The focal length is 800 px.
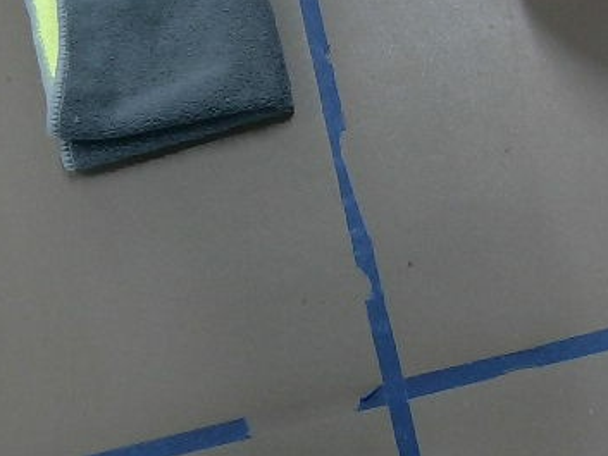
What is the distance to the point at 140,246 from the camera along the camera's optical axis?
41.5 cm

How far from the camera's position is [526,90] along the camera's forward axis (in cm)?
39.0

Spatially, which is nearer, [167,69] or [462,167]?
[462,167]

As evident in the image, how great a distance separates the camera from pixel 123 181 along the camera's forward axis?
424mm

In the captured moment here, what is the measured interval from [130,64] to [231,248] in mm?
110

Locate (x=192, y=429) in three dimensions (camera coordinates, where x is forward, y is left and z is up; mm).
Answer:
(391, 53, -96)

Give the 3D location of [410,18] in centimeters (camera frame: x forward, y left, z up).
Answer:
(41.0, -5.5, 11.0)

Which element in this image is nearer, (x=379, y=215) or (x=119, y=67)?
(x=379, y=215)

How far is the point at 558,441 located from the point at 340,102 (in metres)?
0.197

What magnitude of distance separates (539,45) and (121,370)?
0.264 meters

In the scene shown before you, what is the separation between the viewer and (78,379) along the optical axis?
0.407 m

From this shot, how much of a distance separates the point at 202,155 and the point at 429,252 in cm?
12.8

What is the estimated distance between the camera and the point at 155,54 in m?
0.421

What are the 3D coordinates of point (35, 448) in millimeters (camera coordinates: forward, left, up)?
(405, 129, -106)

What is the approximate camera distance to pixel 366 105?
1.330 feet

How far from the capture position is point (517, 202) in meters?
0.380

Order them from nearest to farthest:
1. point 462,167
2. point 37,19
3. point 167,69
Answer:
point 462,167
point 167,69
point 37,19

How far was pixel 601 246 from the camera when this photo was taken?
14.50 inches

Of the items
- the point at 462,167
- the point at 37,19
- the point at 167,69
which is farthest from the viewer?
the point at 37,19

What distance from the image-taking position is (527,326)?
0.368 metres

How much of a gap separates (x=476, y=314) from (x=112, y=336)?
7.05 inches

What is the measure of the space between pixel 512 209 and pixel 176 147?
0.574ft

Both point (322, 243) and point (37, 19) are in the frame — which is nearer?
point (322, 243)
